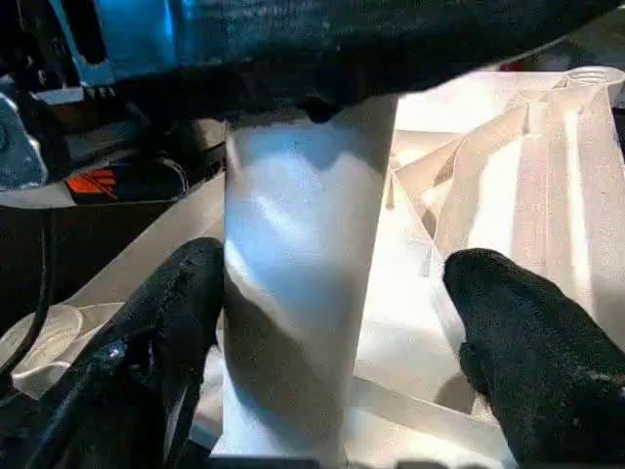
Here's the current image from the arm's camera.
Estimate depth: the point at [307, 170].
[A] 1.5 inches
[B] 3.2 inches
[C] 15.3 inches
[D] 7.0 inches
B
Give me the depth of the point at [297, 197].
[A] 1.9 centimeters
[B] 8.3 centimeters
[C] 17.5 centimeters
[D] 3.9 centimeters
B
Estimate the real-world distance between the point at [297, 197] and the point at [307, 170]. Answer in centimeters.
0.6 centimeters
